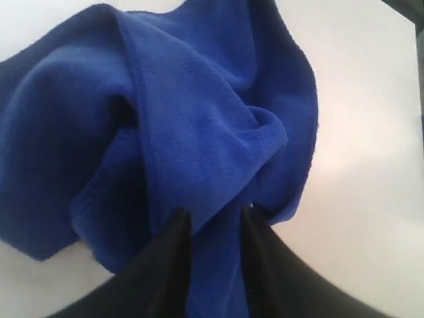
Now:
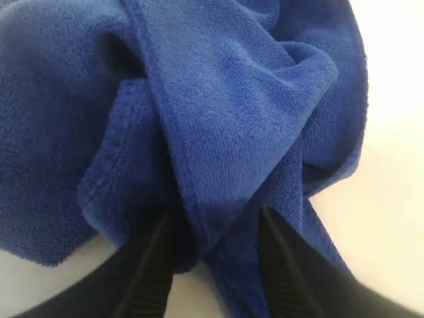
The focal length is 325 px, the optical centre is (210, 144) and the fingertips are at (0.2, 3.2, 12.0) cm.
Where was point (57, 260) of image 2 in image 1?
[45, 256]
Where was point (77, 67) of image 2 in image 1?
[89, 116]
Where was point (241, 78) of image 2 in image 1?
[210, 136]
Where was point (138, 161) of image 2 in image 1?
[120, 189]
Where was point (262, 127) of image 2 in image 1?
[220, 175]
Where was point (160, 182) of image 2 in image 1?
[135, 206]
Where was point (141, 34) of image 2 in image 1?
[140, 99]
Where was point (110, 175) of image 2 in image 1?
[98, 197]
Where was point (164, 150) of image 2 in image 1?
[142, 183]
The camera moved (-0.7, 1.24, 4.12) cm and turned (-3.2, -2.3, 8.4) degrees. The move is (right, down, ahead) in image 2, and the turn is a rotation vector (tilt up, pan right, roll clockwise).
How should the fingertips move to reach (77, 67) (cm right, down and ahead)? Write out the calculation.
Match in image 1: (89, 116)
Lens distortion: small
Without the rotation = (89, 116) rotated by (3.2, 2.3, -8.4) degrees = (99, 115)
Parallax in y = 115 - 67 = 48 px
Pixels from centre = 115 - 144 = -29 px
Depth = (focal length · move down - pixels from centre · move ahead) / parallax = (325 · 1.24 - (-29) · 4.12) / 48 = (403 - (-119.48)) / 48 = 522.48 / 48 = 10.9 cm
Right of the camera = (x - centre x) · depth / focal length = (77 - 210) · 10.9 / 325 = -4.5 cm
Down from the camera = (y - centre y) · depth / focal length = (67 - 144) · 10.9 / 325 = -2.6 cm
Offset = (right, down, depth) - fingertips = (-4.5, -2.6, 10.9) - (0.2, 3.2, 12.0) = (-4.7, -5.8, -1.1) cm
Between the fingers? no
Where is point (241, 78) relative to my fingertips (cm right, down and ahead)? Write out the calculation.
Match in image 1: (210, 136)
Lens distortion: small
Without the rotation = (210, 136) rotated by (3.2, 2.3, -8.4) degrees = (221, 117)
Parallax in y = 117 - 78 = 39 px
Pixels from centre = 117 - 144 = -27 px
Depth = (focal length · move down - pixels from centre · move ahead) / parallax = (325 · 1.24 - (-27) · 4.12) / 39 = (403 - (-111.24)) / 39 = 514.24 / 39 = 13.2 cm
Right of the camera = (x - centre x) · depth / focal length = (241 - 210) · 13.2 / 325 = 1.3 cm
Down from the camera = (y - centre y) · depth / focal length = (78 - 144) · 13.2 / 325 = -2.7 cm
Offset = (right, down, depth) - fingertips = (1.3, -2.7, 13.2) - (0.2, 3.2, 12.0) = (1.1, -5.9, 1.2) cm
Between the fingers? no
